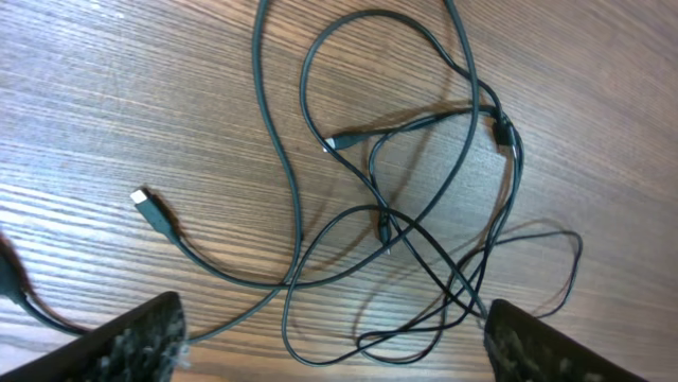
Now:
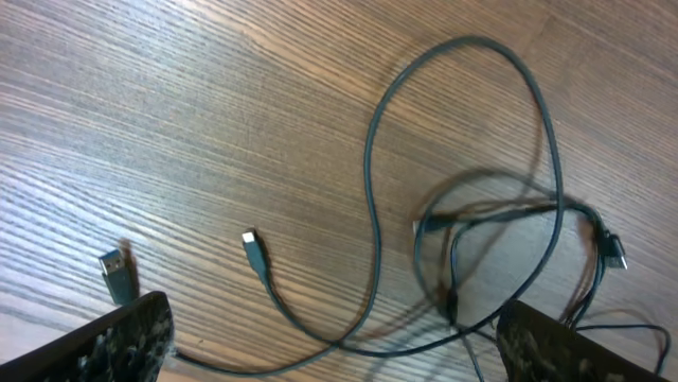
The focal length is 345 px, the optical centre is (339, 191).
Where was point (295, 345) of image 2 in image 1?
[224, 305]
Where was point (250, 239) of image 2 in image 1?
[142, 198]
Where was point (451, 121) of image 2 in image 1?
[350, 43]
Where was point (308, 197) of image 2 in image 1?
[205, 146]
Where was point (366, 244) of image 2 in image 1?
[279, 190]
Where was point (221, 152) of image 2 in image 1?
[87, 103]
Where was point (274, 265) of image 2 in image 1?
[183, 226]
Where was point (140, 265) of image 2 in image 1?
[20, 247]
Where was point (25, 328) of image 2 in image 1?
out of view
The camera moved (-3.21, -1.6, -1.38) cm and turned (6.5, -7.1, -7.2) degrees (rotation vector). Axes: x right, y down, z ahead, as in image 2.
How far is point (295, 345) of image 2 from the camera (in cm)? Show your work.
Match in image 1: (224, 305)
Lens distortion: small
Corrected for the turn = (224, 305) rotated by (-6.5, 7.1, 7.2) degrees = (250, 332)
Disparity in x = 250 - 295 = -45 px
Pixels from centre = 250 - 339 = -89 px
Depth = (focal length · move right - pixels from centre · move ahead) / disparity = (345 · (-3.21) - (-89) · (-1.38)) / (-45) = (-1107.45 - 122.82) / (-45) = -1230.27 / (-45) = 27.3 cm
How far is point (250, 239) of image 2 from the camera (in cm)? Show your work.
Match in image 1: (142, 198)
Lens distortion: small
Corrected for the turn = (142, 198) rotated by (-6.5, 7.1, 7.2) degrees = (193, 215)
Disparity in x = 193 - 250 = -57 px
Pixels from centre = 193 - 339 = -146 px
Depth = (focal length · move right - pixels from centre · move ahead) / disparity = (345 · (-3.21) - (-146) · (-1.38)) / (-57) = (-1107.45 - 201.48) / (-57) = -1308.93 / (-57) = 23.0 cm
